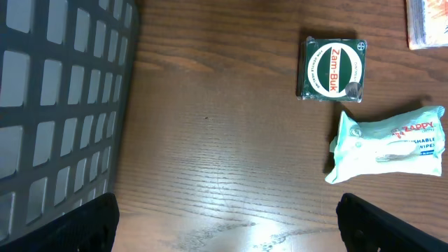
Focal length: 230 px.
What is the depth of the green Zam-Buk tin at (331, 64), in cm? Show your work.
Real size ≈ 6.1 cm
Edges: (329, 99), (333, 39)
Apparent size = sqrt((333 - 329)^2 + (99 - 39)^2) = 60 px
Distance from the camera = focal length * real size / apparent size = 230 * 6.1 / 60 = 23.4 cm
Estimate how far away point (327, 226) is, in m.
0.28
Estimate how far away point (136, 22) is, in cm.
25.8
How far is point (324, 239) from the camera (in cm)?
27.8
